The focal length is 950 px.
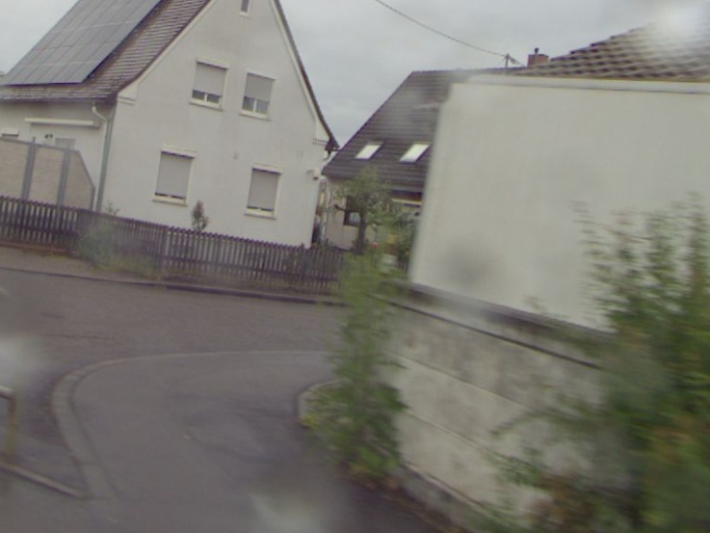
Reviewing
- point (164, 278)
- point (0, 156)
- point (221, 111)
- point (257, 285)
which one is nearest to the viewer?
point (164, 278)

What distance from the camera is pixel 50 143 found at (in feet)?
87.6

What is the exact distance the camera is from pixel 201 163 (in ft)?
85.6

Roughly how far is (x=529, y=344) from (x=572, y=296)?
4.51 feet

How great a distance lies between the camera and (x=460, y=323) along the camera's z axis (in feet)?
16.1

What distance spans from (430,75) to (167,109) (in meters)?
27.3

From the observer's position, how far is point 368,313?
17.9 ft

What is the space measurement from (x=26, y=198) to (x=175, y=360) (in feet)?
50.7

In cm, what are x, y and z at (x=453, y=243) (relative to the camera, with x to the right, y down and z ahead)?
(62, -15, 642)

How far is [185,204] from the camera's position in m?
26.0

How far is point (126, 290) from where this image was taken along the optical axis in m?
17.1

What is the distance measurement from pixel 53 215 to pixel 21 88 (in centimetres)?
953

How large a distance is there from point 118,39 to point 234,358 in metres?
19.2

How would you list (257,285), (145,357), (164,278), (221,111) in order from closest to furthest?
(145,357) < (164,278) < (257,285) < (221,111)

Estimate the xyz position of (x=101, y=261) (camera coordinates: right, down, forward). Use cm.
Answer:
(-561, -7, 2055)

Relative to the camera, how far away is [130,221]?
81.2 feet

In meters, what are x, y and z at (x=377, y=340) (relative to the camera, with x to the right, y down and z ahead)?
(0.11, 0.39, 5.44)

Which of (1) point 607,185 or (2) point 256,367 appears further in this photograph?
(2) point 256,367

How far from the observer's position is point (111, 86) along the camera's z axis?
24590mm

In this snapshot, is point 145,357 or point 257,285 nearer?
point 145,357

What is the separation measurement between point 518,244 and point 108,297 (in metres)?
9.62

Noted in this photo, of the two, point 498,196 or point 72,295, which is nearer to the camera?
point 498,196

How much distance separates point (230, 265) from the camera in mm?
20394
